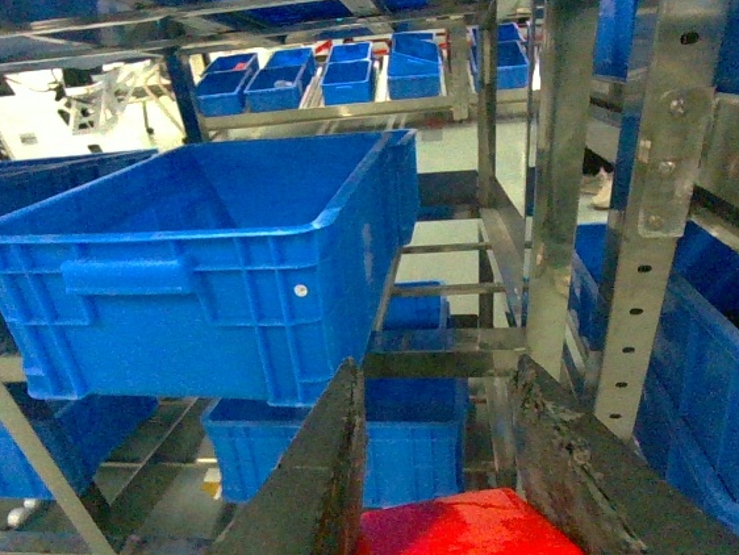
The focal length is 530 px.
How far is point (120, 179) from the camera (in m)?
0.659
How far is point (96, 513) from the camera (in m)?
0.835
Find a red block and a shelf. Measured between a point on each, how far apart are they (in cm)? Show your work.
Red block: at (470, 551), depth ≈ 7.1 cm
Shelf: at (660, 168), depth ≈ 45.3 cm
Difference across the image ≈ 27.3 cm
Depth difference = 45.3 − 7.1 = 38.2 cm
Total distance = √(difference across the image² + depth difference²) = √(27.3² + 38.2²) = 47.0 cm
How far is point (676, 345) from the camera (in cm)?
65.7
